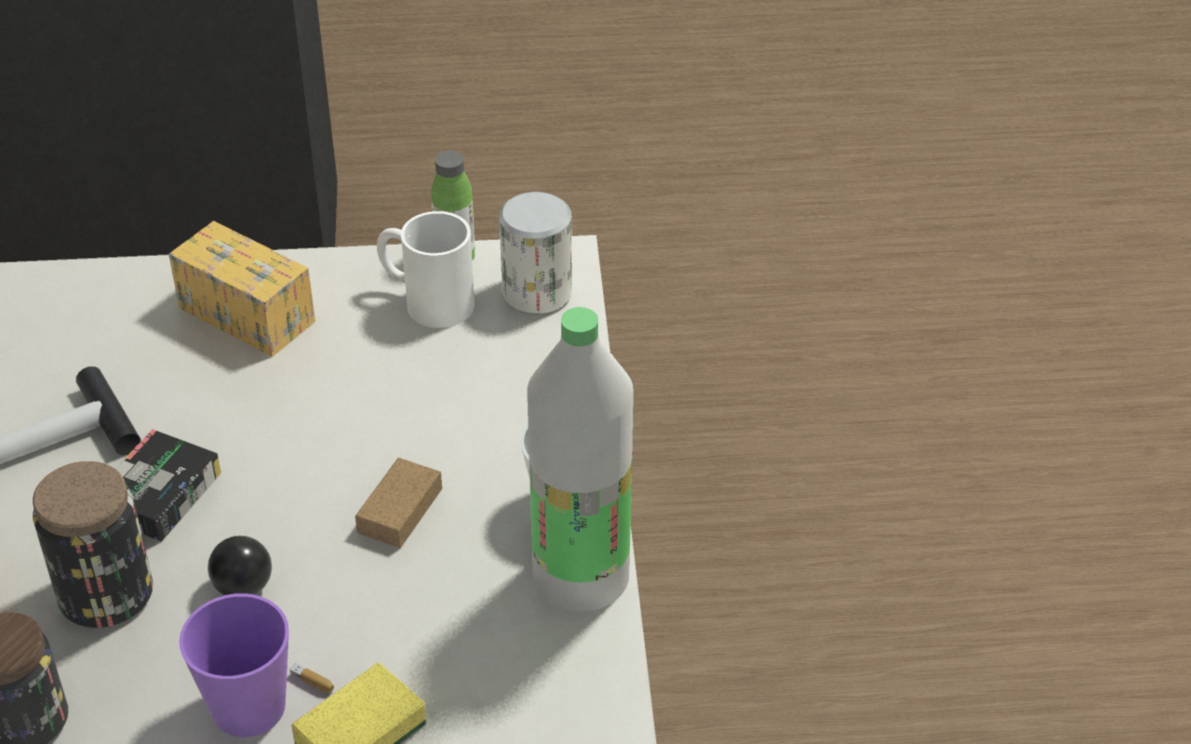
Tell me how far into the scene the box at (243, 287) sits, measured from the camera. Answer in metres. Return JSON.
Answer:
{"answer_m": 1.93}
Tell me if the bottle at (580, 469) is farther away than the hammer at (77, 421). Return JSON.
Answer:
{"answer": false}
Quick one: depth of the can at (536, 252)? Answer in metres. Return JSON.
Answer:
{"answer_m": 1.95}
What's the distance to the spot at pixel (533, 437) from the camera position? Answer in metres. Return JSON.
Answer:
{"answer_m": 1.60}
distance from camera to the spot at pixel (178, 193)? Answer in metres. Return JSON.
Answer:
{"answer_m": 3.17}
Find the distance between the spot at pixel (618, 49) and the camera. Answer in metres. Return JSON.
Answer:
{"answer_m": 4.01}
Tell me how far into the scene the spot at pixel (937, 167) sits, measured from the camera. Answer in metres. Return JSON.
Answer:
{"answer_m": 3.71}
